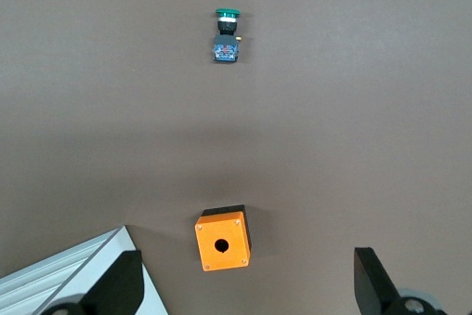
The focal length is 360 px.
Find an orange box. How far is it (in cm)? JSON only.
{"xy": [221, 227], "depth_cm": 54.9}
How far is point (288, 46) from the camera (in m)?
0.571
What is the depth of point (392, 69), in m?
0.571
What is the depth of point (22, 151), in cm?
60.7
